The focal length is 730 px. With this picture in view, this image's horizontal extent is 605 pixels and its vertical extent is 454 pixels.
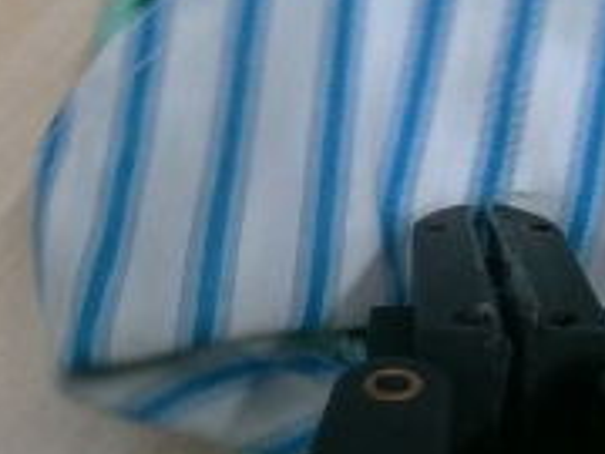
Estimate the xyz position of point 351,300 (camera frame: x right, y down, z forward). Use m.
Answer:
(0.007, 0.010, 0.102)

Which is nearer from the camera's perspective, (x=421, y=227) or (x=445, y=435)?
(x=445, y=435)

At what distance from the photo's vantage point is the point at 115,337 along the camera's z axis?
10.1 cm

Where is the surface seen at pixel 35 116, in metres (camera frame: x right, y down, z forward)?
(-0.047, -0.020, 0.139)

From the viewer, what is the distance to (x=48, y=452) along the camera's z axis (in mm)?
122

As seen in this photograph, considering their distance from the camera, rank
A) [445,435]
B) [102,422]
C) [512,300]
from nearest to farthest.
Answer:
1. [445,435]
2. [512,300]
3. [102,422]

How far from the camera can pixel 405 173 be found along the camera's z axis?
0.337 ft

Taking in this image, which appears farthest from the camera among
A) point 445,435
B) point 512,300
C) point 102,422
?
point 102,422

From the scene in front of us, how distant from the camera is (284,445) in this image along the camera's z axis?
0.318 ft

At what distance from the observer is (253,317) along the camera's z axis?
0.100 meters

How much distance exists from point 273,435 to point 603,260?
0.169 feet

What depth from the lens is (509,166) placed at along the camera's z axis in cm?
10.1

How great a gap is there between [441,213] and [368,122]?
16mm

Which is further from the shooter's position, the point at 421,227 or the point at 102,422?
the point at 102,422

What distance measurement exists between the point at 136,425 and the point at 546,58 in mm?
78

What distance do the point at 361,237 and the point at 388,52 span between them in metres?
0.026

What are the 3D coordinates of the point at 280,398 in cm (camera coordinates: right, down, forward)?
(-0.2, 2.3, 9.9)

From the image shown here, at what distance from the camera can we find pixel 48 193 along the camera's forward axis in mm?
103

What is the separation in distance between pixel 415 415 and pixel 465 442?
0.015 meters

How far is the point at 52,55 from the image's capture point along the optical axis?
0.143 metres

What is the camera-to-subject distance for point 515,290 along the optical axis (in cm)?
8.3

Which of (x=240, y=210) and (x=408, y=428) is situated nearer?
(x=408, y=428)
